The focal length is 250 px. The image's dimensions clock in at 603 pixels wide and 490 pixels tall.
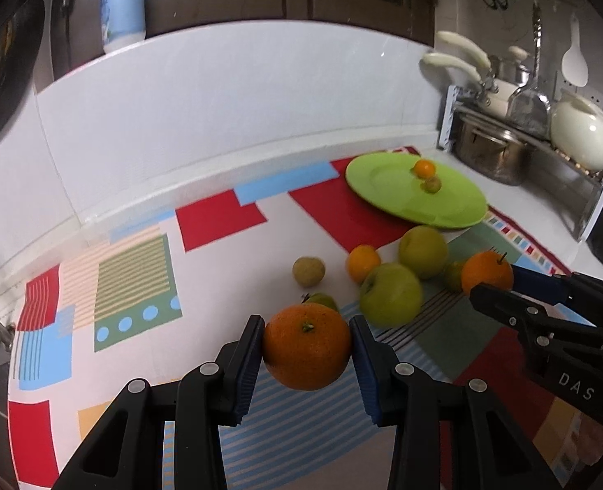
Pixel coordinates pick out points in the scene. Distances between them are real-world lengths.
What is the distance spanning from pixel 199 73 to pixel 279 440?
373 mm

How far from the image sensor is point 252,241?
27.4cm

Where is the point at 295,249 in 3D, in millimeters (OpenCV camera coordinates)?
(-6, 5, 263)

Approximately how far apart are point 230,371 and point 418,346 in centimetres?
15.7

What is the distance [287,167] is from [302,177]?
2.8cm

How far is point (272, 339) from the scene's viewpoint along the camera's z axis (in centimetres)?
9.6

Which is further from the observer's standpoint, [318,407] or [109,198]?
[109,198]

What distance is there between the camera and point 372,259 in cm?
21.3

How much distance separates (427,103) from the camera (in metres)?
0.44

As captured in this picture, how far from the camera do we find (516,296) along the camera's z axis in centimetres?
10.1

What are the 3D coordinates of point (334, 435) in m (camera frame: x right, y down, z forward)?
(0.021, 0.122, 0.128)

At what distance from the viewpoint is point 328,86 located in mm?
333

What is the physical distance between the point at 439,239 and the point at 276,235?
171 millimetres

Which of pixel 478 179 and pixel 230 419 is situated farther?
pixel 478 179

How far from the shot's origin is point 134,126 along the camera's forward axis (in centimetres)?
23.7

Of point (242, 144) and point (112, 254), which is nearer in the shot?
point (112, 254)

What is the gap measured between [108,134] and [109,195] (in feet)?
0.28

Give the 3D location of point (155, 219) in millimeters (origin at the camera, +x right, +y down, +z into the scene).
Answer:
(-197, -37, 301)

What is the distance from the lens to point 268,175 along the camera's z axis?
1.182 feet

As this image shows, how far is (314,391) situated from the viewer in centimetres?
15.3

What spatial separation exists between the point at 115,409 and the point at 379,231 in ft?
0.93

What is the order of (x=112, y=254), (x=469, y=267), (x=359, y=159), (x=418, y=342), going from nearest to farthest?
(x=469, y=267), (x=418, y=342), (x=112, y=254), (x=359, y=159)

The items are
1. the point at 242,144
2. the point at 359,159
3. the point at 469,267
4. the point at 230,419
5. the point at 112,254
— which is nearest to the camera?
the point at 230,419
